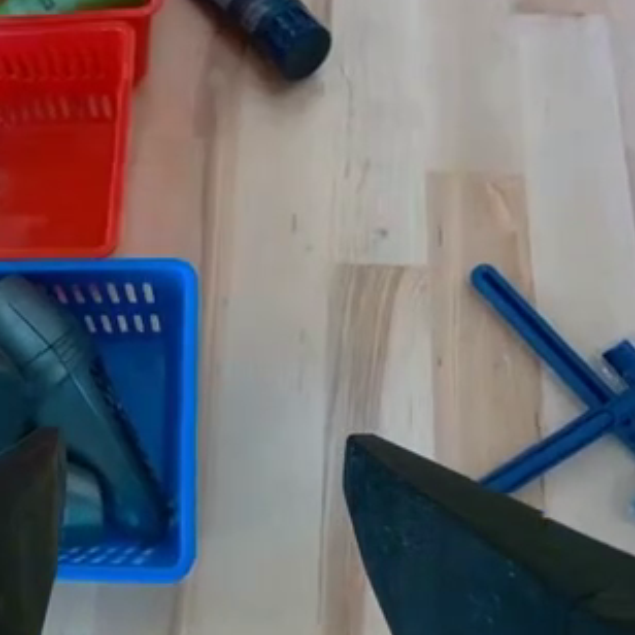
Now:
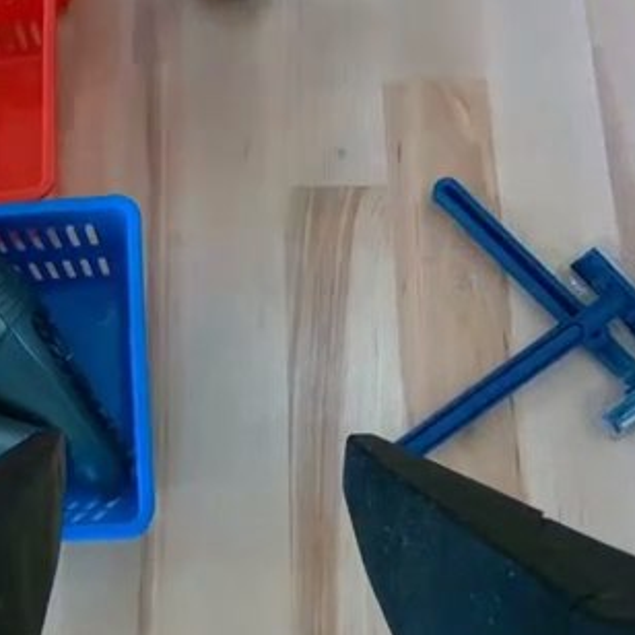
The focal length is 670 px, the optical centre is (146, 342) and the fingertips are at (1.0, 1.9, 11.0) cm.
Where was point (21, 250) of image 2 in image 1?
[81, 303]
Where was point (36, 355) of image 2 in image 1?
[91, 402]
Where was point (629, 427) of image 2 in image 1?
out of view
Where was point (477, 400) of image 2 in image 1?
[509, 478]
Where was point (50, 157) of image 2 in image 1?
[115, 219]
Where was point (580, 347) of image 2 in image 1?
[610, 433]
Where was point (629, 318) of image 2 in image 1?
out of view
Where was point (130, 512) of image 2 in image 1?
[170, 559]
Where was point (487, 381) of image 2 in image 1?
[519, 459]
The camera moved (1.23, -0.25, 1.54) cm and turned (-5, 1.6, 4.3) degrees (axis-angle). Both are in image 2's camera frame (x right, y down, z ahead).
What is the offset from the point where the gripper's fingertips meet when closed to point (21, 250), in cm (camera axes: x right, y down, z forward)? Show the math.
Match in image 1: (81, 303)
Lens distortion: small
Without the rotation = (81, 303) rotated by (5, -1.6, -4.3) degrees = (56, 249)
Disparity in x = 56 − 21 = 35 px
Pixels from centre = 56 − 146 = -90 px
Depth = (focal length × move right − pixels from centre × move ahead) / disparity = (670 × 1.23 − (-90) × 1.54) / 35 = (824.1 − (-138.6)) / 35 = 962.7 / 35 = 27.5 cm
Right of the camera = (x − centre x) × depth / focal length = (21 − 146) × 27.5 / 670 = -5.1 cm
Down from the camera = (y − centre y) × depth / focal length = (250 − 342) × 27.5 / 670 = -3.8 cm
Offset = (right, down, depth) − fingertips = (-5.1, -3.8, 27.5) − (1.0, 1.9, 11.0) = (-6.1, -5.7, 16.5) cm
Between the fingers? no
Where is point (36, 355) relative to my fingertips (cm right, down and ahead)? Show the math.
Match in image 1: (91, 402)
Lens distortion: small
Without the rotation = (91, 402) rotated by (5, -1.6, -4.3) degrees = (75, 348)
Disparity in x = 75 − 36 = 39 px
Pixels from centre = 75 − 146 = -71 px
Depth = (focal length × move right − pixels from centre × move ahead) / disparity = (670 × 1.23 − (-71) × 1.54) / 39 = (824.1 − (-109.34)) / 39 = 933.44 / 39 = 23.9 cm
Right of the camera = (x − centre x) × depth / focal length = (36 − 146) × 23.9 / 670 = -3.9 cm
Down from the camera = (y − centre y) × depth / focal length = (355 − 342) × 23.9 / 670 = 0.5 cm
Offset = (right, down, depth) − fingertips = (-3.9, 0.5, 23.9) − (1.0, 1.9, 11.0) = (-4.9, -1.4, 12.9) cm
Between the fingers? no
